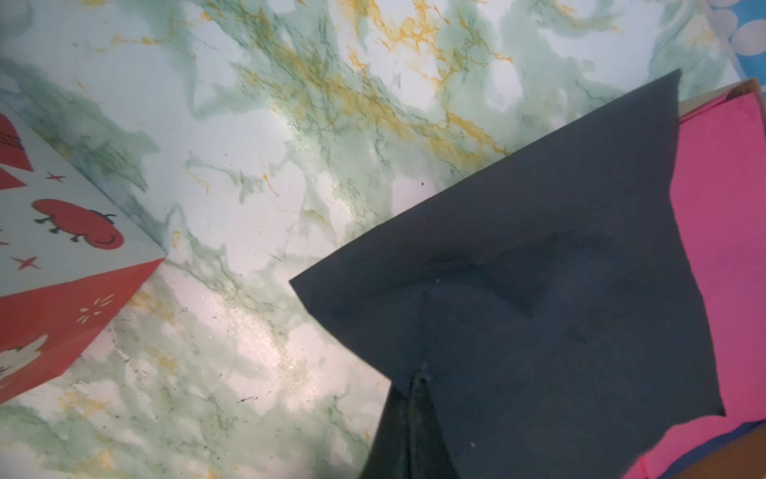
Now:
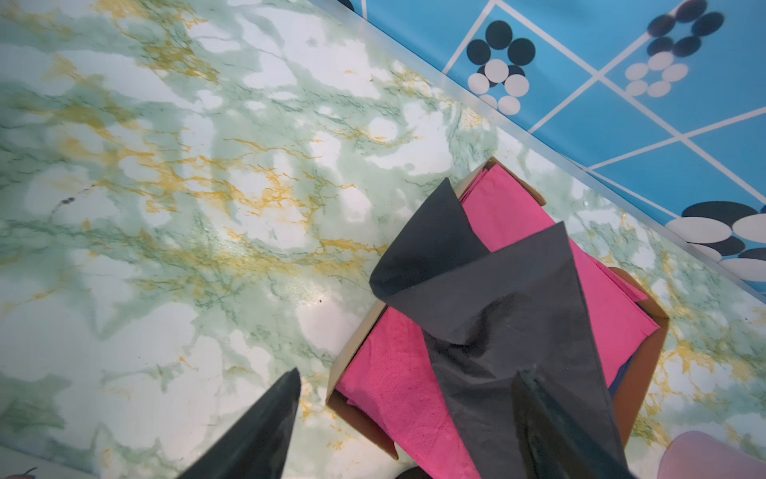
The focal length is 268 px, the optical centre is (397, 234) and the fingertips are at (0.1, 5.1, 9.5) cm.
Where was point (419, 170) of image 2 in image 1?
[598, 76]
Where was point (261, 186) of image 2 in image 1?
[404, 12]
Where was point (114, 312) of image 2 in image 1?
[213, 94]
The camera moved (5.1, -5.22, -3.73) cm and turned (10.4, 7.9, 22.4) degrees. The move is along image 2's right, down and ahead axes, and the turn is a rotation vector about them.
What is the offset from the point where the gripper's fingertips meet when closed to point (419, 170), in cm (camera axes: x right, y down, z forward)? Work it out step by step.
Match in image 1: (598, 76)
Lens distortion: small
Corrected for the turn = (598, 76) rotated by (-10.4, -7.9, -22.4) degrees = (478, 97)
Disparity in y = 97 − 170 = -73 px
Pixels from centre = 97 − 234 = -137 px
Depth = (focal length × move down − pixels from centre × move ahead) ÷ disparity = (268 × (-5.22) − (-137) × (-3.73)) ÷ (-73) = (-1398.96 − 511.01) ÷ (-73) = -1909.97 ÷ (-73) = 26.2 cm
Right of the camera ≈ 2.1 cm
Down from the camera ≈ -5.8 cm
Offset = (right, down, depth) − fingertips = (2.1, -5.8, 26.2) − (0.1, 5.1, 9.5) = (2.0, -10.9, 16.7) cm
Between the fingers? no
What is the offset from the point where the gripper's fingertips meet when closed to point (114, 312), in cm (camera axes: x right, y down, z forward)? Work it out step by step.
Match in image 1: (213, 94)
Lens distortion: small, but non-square pixels can throw off triangulation
Estimated depth ≈ 19.9 cm
Right of the camera ≈ -21.2 cm
Down from the camera ≈ 5.4 cm
Offset = (right, down, depth) − fingertips = (-21.2, 5.4, 19.9) − (0.1, 5.1, 9.5) = (-21.3, 0.3, 10.4) cm
Between the fingers? no
